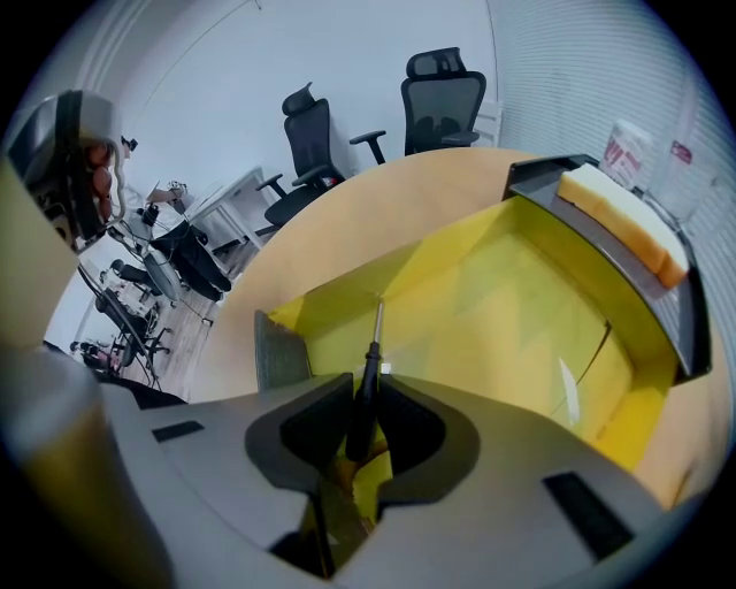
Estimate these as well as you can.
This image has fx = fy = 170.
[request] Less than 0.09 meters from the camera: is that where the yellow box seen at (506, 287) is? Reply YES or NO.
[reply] NO.
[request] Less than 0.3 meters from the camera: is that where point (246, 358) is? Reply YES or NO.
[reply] YES.
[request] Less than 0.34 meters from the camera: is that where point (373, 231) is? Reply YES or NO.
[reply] YES.
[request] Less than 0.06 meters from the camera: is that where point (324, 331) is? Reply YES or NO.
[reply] NO.
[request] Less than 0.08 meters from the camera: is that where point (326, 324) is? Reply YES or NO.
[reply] NO.
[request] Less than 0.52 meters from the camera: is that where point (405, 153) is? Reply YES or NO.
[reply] NO.
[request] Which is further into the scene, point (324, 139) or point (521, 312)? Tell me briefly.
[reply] Point (324, 139).
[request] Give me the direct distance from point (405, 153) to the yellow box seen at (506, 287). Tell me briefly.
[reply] Somewhere around 1.317 meters.
